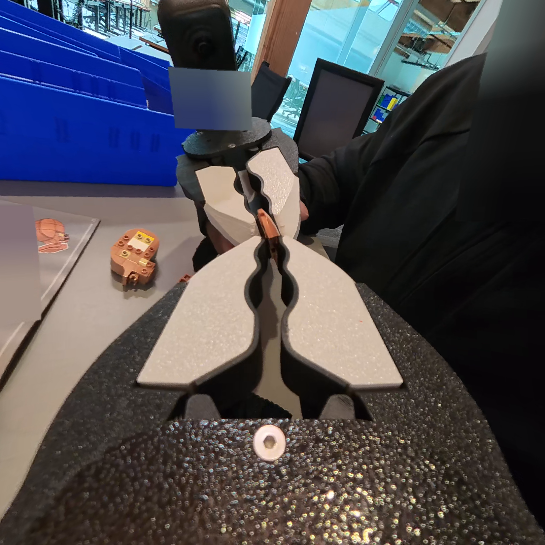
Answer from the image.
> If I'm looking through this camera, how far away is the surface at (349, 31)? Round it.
Around 374 centimeters.
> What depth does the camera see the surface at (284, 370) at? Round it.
Around 7 centimeters.
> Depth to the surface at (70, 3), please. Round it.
Around 377 centimeters.
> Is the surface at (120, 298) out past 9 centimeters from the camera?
Yes.
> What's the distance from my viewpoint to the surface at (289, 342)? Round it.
Around 7 centimeters.
